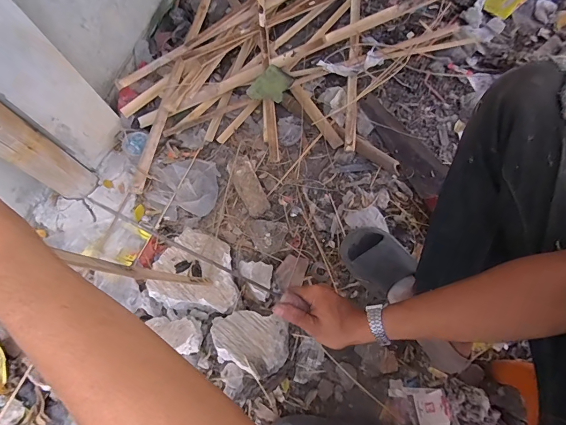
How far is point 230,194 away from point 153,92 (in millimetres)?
407

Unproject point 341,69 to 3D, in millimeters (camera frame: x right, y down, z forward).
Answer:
(156, -382, 975)

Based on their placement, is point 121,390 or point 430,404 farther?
point 430,404

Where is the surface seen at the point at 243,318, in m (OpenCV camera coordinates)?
(-0.084, 0.223, 0.770)

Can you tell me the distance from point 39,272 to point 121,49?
1.046 m

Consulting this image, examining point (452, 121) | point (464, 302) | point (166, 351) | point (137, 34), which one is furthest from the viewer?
point (137, 34)

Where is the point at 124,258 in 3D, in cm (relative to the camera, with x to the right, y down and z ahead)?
(-40.2, 11.7, 92.3)

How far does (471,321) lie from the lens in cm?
42.4

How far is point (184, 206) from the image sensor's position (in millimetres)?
921

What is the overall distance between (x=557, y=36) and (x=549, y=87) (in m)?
0.853

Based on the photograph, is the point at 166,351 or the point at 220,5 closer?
the point at 166,351

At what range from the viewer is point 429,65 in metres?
1.003

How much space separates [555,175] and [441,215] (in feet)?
0.645

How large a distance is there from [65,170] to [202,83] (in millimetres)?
421

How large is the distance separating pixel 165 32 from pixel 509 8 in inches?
40.64

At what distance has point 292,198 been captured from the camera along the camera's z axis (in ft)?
2.985

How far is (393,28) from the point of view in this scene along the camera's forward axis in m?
1.076

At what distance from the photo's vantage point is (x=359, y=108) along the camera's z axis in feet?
3.130

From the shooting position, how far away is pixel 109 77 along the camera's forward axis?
1033 mm

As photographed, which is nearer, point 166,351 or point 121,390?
point 121,390

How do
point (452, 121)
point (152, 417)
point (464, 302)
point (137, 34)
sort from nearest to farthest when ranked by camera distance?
point (152, 417) → point (464, 302) → point (452, 121) → point (137, 34)

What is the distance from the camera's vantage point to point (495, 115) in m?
0.451

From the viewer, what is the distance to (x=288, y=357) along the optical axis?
75.8 centimetres
